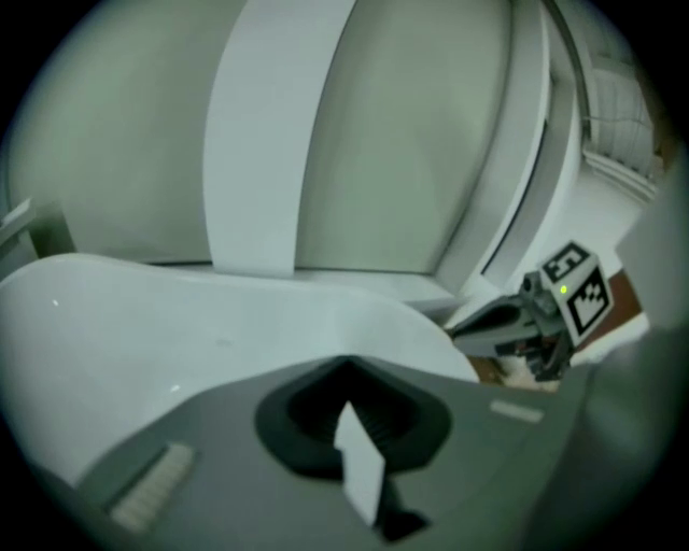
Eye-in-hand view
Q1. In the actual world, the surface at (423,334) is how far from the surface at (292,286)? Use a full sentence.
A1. As the crow flies, the surface at (423,334) to the surface at (292,286) is 37.7 centimetres.

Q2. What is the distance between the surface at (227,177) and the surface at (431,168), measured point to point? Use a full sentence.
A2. The estimated distance from the surface at (431,168) to the surface at (227,177) is 66.0 centimetres.

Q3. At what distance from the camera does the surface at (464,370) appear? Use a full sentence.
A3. Measured from the camera, the surface at (464,370) is 30.8 centimetres away.

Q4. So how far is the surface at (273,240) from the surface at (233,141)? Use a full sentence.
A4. Taking depth into account, the surface at (273,240) and the surface at (233,141) are 22.8 centimetres apart.

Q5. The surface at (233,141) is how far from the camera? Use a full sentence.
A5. Measured from the camera, the surface at (233,141) is 21.6 centimetres away.

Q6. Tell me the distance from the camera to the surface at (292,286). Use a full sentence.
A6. The distance between the lens and the surface at (292,286) is 40.4 centimetres.

